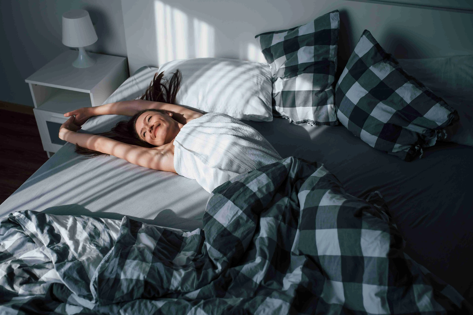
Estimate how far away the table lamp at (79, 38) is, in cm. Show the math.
Edges: (79, 9), (79, 68)
True size ≈ 33.8 cm
Apparent size = 68 − 9 = 59 px
Focal length ≈ 350 px
Distance from the camera = focal length × true size ÷ apparent size = 350 × 33.8 ÷ 59 = 200.5 cm
